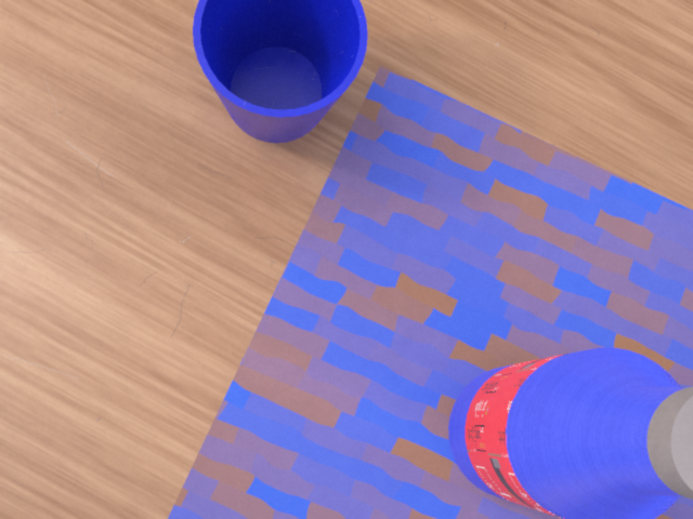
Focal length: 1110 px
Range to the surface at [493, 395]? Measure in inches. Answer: 16.8
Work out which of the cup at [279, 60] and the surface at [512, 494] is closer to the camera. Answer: surface at [512, 494]
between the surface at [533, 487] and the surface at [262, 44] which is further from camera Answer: surface at [262, 44]
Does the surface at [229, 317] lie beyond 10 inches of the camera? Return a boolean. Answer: true
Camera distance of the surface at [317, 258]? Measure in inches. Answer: 20.0
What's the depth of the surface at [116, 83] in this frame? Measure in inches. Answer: 20.1
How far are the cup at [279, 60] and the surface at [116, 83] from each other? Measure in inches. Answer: 3.0
